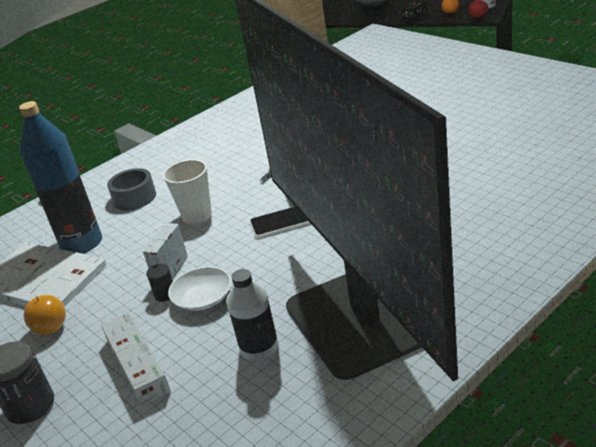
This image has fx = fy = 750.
**Which is at a greater distance from the camera, the box at pixel [136, 359] or the spot at pixel [114, 229]?
Options: the spot at pixel [114, 229] | the box at pixel [136, 359]**
the spot at pixel [114, 229]

**Which is at a greater distance from the camera, the spot at pixel [24, 384] or the phone at pixel [277, 222]?
Options: the spot at pixel [24, 384] | the phone at pixel [277, 222]**
the phone at pixel [277, 222]

**Which is at a greater distance from the camera, the spot at pixel [17, 224] or the bowl at pixel [200, 288]?
Options: the spot at pixel [17, 224] | the bowl at pixel [200, 288]**
the spot at pixel [17, 224]

**Please estimate how far the phone at pixel [277, 222] lies from the spot at pixel [277, 34].
Options: 27.8in | 13.4in | 19.3in**
19.3in

